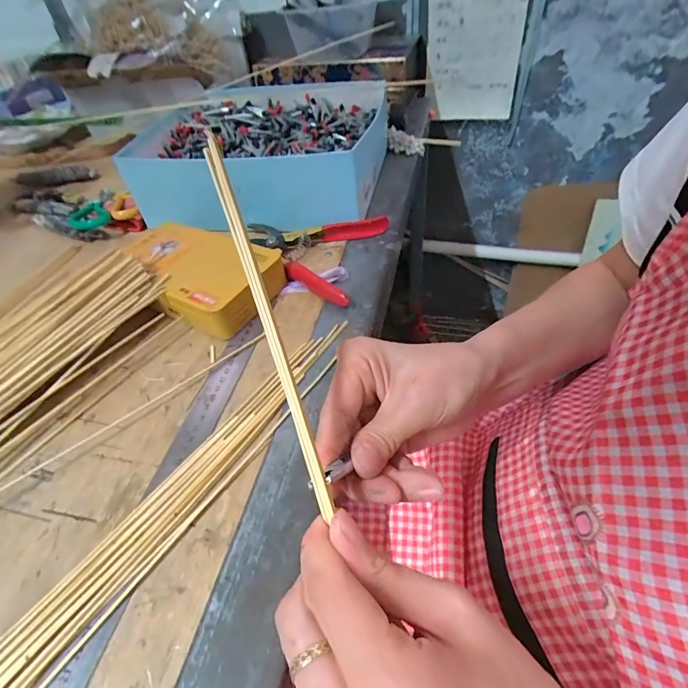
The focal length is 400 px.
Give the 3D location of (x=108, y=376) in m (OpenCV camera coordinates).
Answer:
(-0.220, 0.030, 0.374)

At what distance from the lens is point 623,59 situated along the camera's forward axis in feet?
2.503

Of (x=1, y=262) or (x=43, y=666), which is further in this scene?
(x=1, y=262)

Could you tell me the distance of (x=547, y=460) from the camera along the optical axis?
291 millimetres

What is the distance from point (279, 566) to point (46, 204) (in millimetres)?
651

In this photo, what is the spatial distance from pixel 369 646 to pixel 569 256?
1.095 meters

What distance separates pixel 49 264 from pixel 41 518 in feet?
1.188

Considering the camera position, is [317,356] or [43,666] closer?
[43,666]

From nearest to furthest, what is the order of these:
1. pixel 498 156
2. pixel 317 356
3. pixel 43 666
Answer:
pixel 43 666 → pixel 317 356 → pixel 498 156

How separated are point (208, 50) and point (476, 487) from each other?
3.086 ft

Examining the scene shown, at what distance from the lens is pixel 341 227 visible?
0.477m

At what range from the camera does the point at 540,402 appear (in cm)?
34.9

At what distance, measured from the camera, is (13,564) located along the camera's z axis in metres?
0.268

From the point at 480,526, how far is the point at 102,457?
303mm

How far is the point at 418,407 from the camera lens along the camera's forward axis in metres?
0.207

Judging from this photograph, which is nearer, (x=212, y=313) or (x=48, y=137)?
(x=212, y=313)

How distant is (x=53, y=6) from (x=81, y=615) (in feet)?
3.678

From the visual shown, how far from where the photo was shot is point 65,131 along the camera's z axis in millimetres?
776

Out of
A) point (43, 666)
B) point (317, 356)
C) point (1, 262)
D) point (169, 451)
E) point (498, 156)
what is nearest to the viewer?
point (43, 666)

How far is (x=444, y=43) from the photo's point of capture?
2.647 ft

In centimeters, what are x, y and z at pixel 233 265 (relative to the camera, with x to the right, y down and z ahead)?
(-11.2, -8.0, 40.8)

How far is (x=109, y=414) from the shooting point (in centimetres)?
34.7

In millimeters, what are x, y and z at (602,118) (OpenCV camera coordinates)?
(534, -467, 829)
